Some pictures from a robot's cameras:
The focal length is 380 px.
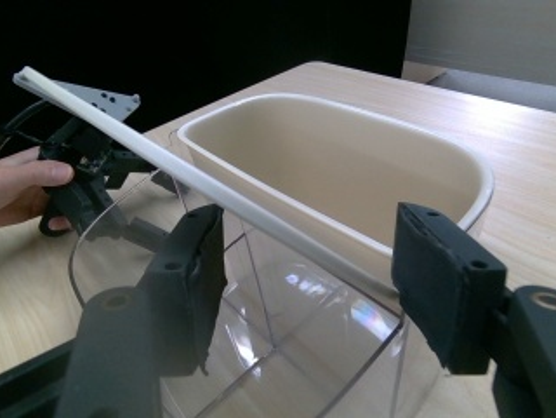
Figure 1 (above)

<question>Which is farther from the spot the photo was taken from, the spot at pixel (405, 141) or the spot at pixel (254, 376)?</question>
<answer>Farther: the spot at pixel (254, 376)</answer>
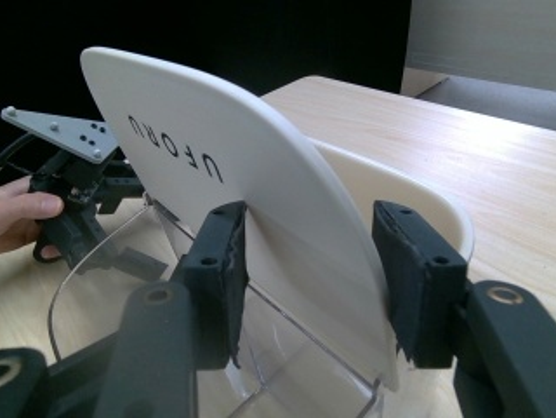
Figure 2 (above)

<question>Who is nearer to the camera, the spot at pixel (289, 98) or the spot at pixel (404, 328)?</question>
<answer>The nearer one is the spot at pixel (404, 328).</answer>
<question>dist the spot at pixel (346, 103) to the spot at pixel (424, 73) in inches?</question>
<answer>approx 62.9 in</answer>
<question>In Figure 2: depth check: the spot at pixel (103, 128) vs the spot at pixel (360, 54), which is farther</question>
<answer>The spot at pixel (360, 54).</answer>
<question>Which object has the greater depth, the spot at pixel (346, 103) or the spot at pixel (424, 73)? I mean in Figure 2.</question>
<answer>The spot at pixel (424, 73) is further away.</answer>
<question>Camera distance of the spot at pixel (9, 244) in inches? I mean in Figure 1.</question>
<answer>About 15.4 in from the camera.</answer>
